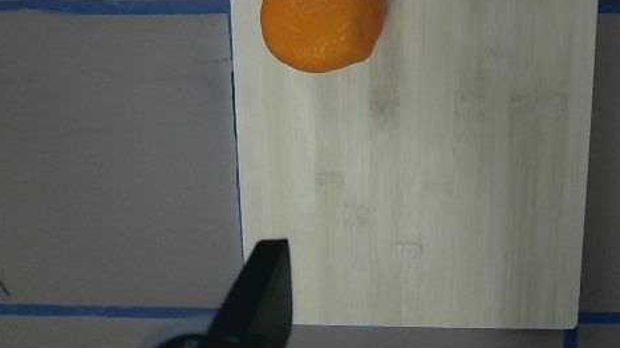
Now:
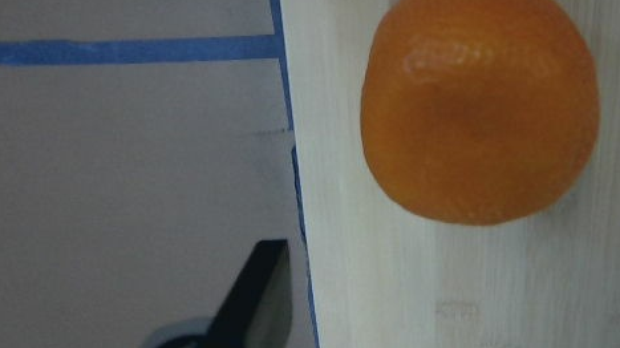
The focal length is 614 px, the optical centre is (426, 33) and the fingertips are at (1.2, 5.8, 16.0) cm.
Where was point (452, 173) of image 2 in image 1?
[301, 33]
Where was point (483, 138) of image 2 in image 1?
[315, 15]
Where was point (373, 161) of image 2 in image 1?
[265, 32]
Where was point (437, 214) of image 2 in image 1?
[294, 57]
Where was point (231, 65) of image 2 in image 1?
[199, 17]
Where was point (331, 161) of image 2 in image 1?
[254, 73]
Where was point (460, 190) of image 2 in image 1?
[305, 42]
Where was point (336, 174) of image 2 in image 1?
[256, 81]
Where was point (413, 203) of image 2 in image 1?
[283, 51]
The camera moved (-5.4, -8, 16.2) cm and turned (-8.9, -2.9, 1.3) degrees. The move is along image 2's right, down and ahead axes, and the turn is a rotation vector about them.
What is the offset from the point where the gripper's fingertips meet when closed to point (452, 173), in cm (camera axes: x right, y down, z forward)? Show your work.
In image 1: (301, 33)
Lens distortion: small
Without the rotation = (301, 33) rotated by (8.9, 2.9, -1.3) degrees = (331, -60)
Parallax in y = -60 - 173 = -233 px
Pixels from centre = -60 - 33 = -93 px
Depth = (focal length * move down - pixels from centre * move ahead) / parallax = (614 * (-8) - (-93) * 16.2) / (-233) = (-4912 - (-1506.6)) / (-233) = -3405.4 / (-233) = 14.6 cm
Right of the camera = (x - centre x) * depth / focal length = (452 - 426) * 14.6 / 614 = 0.6 cm
Down from the camera = (y - centre y) * depth / focal length = (173 - 33) * 14.6 / 614 = 3.3 cm
From the fingertips = (right, down, depth) - fingertips = (0.6, 3.3, 14.6) - (1.2, 5.8, 16.0) = (-0.6, -2.5, -1.4) cm
Between the fingers? no
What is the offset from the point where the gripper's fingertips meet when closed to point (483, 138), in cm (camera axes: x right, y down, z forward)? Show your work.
In image 1: (315, 15)
Lens distortion: small
Without the rotation = (315, 15) rotated by (8.9, 2.9, -1.3) degrees = (344, -79)
Parallax in y = -79 - 138 = -217 px
Pixels from centre = -79 - 33 = -112 px
Depth = (focal length * move down - pixels from centre * move ahead) / parallax = (614 * (-8) - (-112) * 16.2) / (-217) = (-4912 - (-1814.4)) / (-217) = -3097.6 / (-217) = 14.3 cm
Right of the camera = (x - centre x) * depth / focal length = (483 - 426) * 14.3 / 614 = 1.3 cm
Down from the camera = (y - centre y) * depth / focal length = (138 - 33) * 14.3 / 614 = 2.4 cm
From the fingertips = (right, down, depth) - fingertips = (1.3, 2.4, 14.3) - (1.2, 5.8, 16.0) = (0.1, -3.4, -1.7) cm
Between the fingers? no
